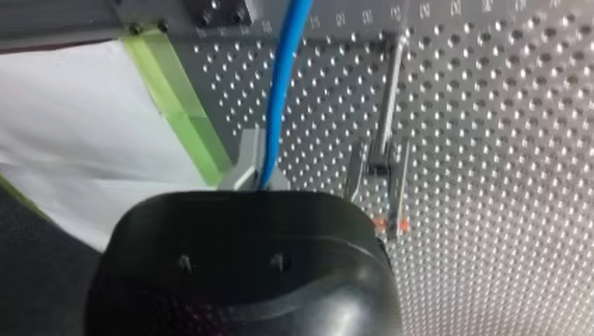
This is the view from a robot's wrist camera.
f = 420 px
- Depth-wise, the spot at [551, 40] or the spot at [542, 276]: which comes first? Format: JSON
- {"estimate": "spot at [551, 40]"}
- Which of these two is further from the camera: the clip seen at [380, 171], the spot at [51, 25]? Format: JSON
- {"estimate": "spot at [51, 25]"}
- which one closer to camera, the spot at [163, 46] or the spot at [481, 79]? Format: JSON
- {"estimate": "spot at [481, 79]"}
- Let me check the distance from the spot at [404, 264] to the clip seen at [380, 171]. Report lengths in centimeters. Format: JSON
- {"estimate_cm": 35.0}
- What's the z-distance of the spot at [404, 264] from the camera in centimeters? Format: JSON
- {"estimate_cm": 55.0}
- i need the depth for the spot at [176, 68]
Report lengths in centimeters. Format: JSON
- {"estimate_cm": 39.6}
